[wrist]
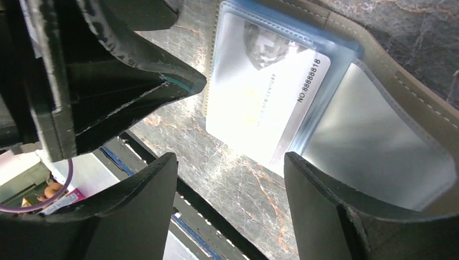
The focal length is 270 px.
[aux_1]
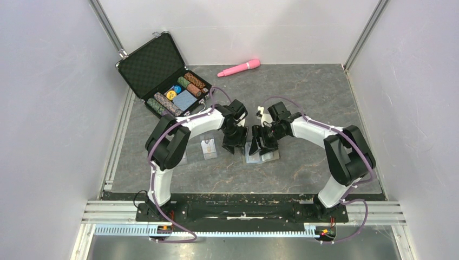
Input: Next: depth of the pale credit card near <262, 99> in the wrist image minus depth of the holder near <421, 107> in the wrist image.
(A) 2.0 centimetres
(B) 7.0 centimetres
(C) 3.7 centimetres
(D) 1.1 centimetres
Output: C
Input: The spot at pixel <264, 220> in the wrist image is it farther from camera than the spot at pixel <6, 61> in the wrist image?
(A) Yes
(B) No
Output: A
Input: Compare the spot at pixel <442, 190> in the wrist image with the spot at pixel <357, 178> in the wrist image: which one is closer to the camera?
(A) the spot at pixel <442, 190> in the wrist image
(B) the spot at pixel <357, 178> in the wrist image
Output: A
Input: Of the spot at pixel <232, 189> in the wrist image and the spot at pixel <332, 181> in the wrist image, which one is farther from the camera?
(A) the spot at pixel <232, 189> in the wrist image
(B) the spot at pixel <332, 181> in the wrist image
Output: A
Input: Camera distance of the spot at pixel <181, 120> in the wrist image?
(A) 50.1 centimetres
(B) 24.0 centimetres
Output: B
